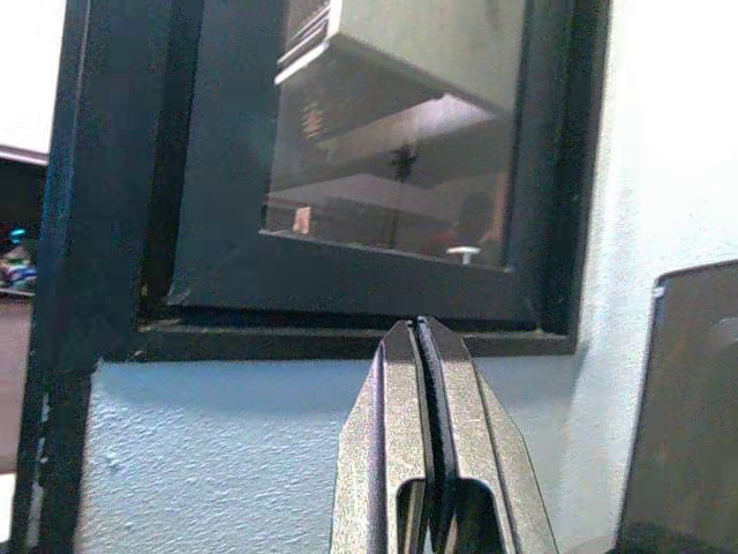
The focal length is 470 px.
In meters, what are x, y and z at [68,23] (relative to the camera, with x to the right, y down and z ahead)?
(-0.202, -0.166, 0.311)

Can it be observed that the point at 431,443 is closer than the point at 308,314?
Yes

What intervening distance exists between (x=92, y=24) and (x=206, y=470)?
0.338 m

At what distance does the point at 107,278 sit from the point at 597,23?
711mm

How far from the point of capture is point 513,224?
658mm

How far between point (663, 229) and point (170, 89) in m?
0.627

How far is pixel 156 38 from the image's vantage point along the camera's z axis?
33.4cm

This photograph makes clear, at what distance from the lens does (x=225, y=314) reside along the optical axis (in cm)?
39.6

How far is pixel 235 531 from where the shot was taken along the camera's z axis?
39.7 centimetres

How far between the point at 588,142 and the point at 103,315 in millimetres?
638

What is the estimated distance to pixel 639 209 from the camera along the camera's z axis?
2.161ft

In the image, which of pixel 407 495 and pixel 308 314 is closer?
pixel 407 495

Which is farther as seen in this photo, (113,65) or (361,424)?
(113,65)

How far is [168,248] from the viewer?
358mm

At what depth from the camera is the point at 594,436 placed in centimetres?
66.0

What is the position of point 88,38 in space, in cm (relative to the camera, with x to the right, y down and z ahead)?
(-18.7, -15.4, 30.6)

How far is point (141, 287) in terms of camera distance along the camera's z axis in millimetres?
341
